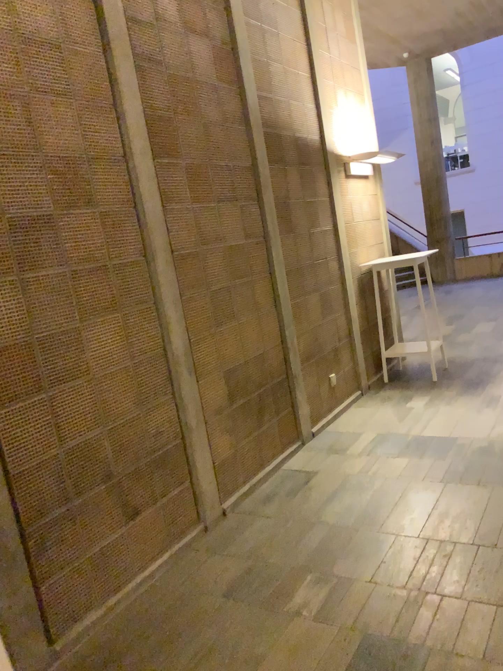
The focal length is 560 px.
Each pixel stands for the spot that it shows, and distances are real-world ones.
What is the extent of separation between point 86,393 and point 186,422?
717 millimetres

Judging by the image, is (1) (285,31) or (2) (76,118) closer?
(2) (76,118)

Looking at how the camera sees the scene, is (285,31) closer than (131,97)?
No

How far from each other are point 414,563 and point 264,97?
3.23 metres

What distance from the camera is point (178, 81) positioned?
3.25 meters

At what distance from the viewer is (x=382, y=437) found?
4.02 metres

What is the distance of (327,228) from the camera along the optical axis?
4.88m

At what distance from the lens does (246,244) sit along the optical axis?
12.3 ft

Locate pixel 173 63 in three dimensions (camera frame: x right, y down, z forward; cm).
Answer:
(-44, -152, 321)

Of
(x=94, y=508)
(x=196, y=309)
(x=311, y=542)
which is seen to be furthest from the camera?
(x=196, y=309)

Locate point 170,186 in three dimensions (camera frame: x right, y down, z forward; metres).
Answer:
(-0.45, -0.80, 3.15)

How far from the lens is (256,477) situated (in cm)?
365

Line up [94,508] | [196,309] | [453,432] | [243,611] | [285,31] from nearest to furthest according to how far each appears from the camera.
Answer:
[243,611] → [94,508] → [196,309] → [453,432] → [285,31]

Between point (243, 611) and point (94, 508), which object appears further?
point (94, 508)

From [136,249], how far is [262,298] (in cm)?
121

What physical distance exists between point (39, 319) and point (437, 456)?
253 centimetres

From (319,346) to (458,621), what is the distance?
2.65 m

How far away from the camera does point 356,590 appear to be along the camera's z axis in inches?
93.9

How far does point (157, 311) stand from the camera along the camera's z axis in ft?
9.77

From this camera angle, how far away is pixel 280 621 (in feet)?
7.48

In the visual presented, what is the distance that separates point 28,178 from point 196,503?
190 centimetres

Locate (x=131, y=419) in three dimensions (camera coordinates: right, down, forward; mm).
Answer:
(-591, 452, 2766)

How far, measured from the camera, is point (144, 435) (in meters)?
2.83
